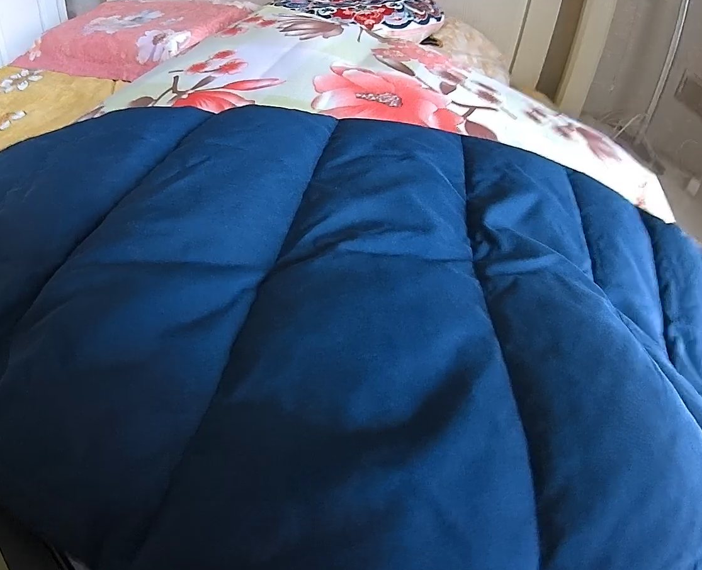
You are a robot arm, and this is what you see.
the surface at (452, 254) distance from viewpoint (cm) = 9.5
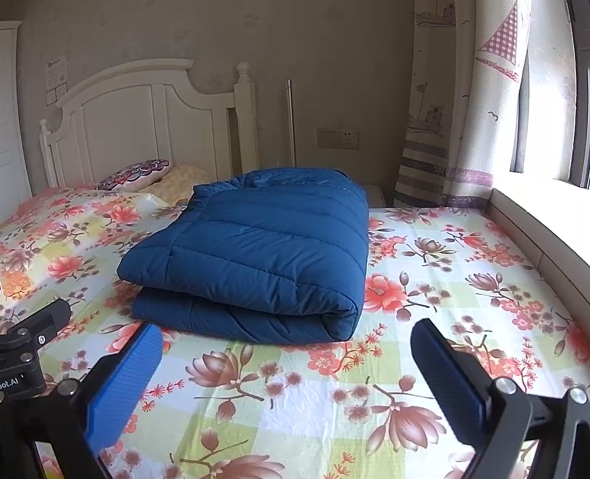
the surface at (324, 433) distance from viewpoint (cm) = 19.8
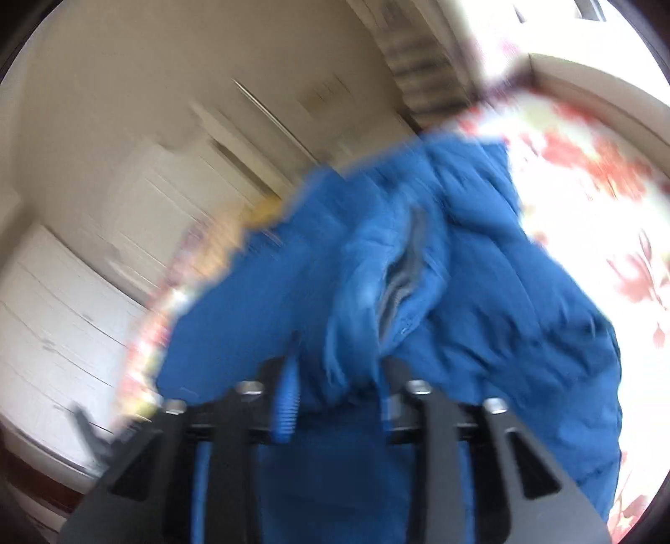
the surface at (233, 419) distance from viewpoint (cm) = 6.3
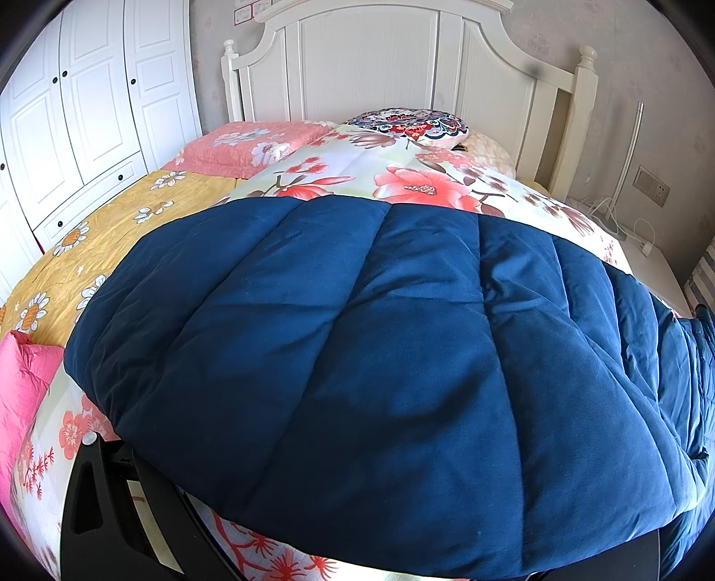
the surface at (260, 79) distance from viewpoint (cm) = 92.3
